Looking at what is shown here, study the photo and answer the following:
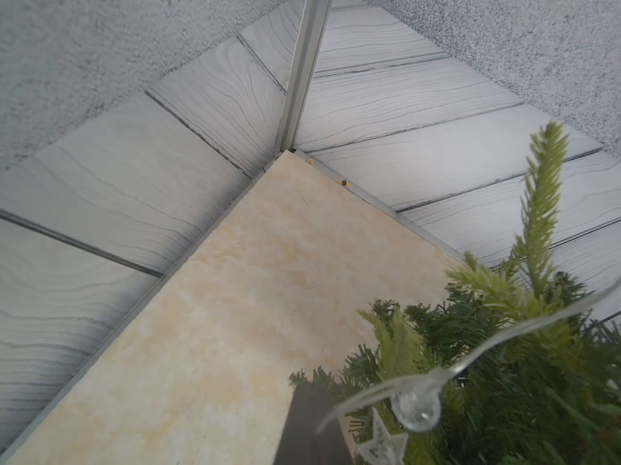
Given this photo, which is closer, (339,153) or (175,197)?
(175,197)

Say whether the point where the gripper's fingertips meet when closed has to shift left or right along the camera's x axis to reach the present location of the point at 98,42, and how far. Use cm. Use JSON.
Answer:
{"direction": "left", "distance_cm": 13.0}

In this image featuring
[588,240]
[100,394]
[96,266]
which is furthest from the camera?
[588,240]

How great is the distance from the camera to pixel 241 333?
0.342 metres

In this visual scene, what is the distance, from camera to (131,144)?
8.73 inches

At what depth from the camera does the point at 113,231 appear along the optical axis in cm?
24.5

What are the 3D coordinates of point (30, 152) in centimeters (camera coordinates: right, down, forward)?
(-16.9, -4.5, 15.4)

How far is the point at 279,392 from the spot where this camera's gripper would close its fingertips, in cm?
26.8

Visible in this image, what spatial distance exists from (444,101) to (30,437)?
24.34 inches

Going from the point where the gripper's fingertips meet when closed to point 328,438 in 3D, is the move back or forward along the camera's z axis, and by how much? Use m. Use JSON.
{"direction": "back", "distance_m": 0.026}

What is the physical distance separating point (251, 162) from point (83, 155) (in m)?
0.290

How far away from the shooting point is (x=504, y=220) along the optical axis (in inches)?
18.70

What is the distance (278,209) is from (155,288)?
22.3cm

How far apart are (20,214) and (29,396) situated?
18.4 centimetres

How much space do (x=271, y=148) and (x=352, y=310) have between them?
0.324 metres

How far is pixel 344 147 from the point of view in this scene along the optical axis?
0.504 m

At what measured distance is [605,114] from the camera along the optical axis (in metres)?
0.346

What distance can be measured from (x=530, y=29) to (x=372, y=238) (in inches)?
12.79

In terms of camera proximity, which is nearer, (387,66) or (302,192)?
(387,66)

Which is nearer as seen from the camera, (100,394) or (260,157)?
(100,394)

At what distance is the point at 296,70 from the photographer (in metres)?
0.424

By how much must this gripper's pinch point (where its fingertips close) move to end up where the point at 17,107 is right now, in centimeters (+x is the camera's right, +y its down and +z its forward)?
(-15.6, -11.9, 4.8)

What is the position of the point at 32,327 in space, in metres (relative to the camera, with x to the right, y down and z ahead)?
(-0.231, 0.074, 0.205)

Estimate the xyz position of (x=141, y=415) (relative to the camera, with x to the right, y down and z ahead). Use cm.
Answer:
(-18.4, 18.7, 26.7)

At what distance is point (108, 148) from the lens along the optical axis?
203 millimetres

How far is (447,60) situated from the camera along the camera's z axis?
373 millimetres

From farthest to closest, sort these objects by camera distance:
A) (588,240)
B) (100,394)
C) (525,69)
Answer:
(588,240) → (525,69) → (100,394)
